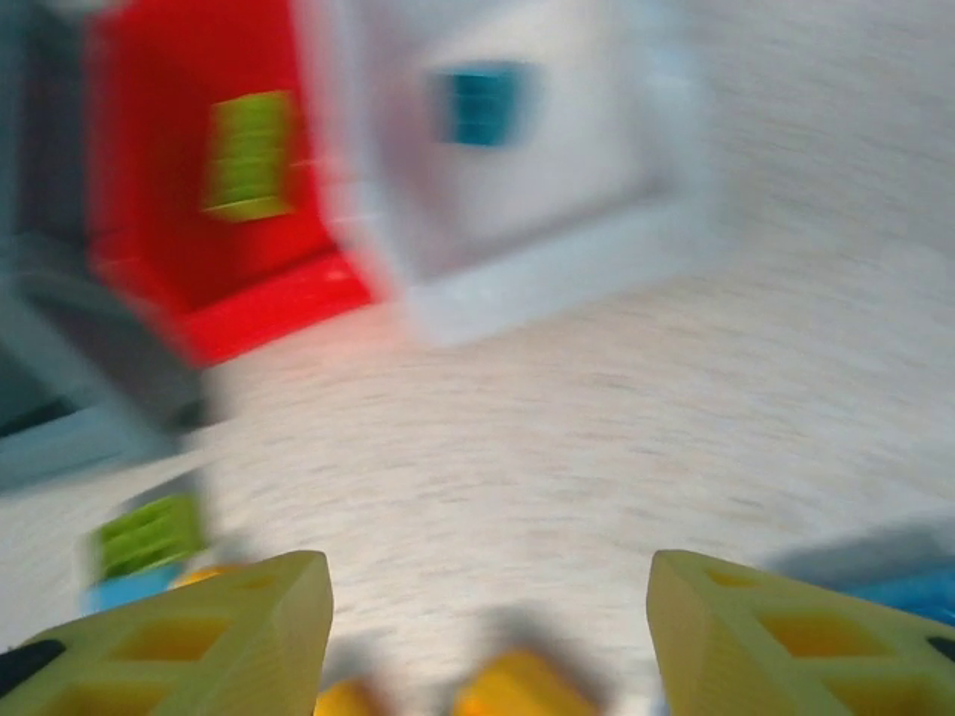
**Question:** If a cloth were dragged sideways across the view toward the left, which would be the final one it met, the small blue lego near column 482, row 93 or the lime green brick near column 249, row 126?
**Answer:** the lime green brick

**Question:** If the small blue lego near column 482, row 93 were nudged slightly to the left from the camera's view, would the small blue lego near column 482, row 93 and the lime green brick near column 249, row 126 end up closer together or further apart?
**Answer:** closer together

